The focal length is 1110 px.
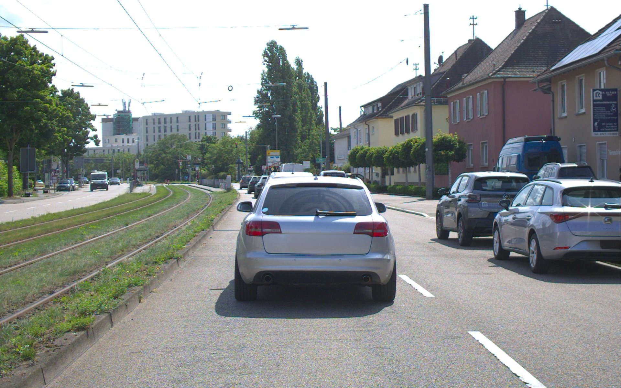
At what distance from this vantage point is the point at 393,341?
10.1 meters

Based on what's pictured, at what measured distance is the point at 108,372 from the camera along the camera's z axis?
8.36 metres

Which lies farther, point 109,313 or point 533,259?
point 533,259

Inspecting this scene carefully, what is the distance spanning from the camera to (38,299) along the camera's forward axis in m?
12.9

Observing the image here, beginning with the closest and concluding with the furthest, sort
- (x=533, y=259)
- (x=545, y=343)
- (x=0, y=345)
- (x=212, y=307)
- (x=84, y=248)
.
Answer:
(x=0, y=345) → (x=545, y=343) → (x=212, y=307) → (x=533, y=259) → (x=84, y=248)

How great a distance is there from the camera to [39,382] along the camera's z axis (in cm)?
746

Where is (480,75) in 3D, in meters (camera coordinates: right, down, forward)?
(11.20, -7.43, 72.31)

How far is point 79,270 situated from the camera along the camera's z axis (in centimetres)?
1620

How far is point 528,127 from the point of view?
2451 inches

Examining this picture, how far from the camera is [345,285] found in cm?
1160

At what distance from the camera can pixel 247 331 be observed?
10628mm

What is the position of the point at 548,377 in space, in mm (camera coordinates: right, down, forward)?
(1811, 1401, 8356)

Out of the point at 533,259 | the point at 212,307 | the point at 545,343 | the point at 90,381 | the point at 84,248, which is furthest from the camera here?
the point at 84,248

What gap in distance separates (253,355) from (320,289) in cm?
253

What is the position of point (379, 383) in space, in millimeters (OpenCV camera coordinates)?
(513, 1392, 8034)

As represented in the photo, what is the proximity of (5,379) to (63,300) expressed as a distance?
17.3ft

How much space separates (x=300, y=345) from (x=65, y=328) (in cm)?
205

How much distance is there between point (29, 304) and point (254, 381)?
5082 mm

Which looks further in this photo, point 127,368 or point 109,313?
point 109,313

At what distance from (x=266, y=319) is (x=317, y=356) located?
2331 mm

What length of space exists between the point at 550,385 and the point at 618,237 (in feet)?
28.0

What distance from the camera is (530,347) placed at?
9783mm

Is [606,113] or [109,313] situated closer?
[109,313]
